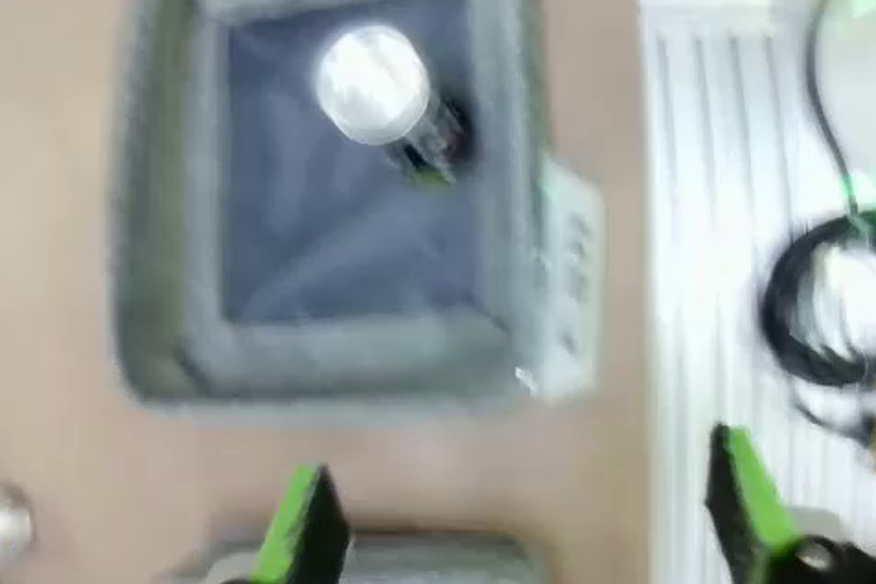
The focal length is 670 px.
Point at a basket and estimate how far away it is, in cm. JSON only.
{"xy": [175, 186], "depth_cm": 37.8}
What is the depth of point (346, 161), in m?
0.381
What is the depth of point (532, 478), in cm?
37.4
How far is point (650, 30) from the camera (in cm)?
50.0
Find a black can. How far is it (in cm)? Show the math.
Location: (380, 93)
Endpoints: (360, 143), (429, 73)
Span in pixels = sqrt((429 - 360)^2 + (143 - 73)^2) = 98 px
Actual span ≈ 4.1 cm
Depth = focal length * actual span / span in pixels = 670 * 4.1 / 98 = 28.0 cm
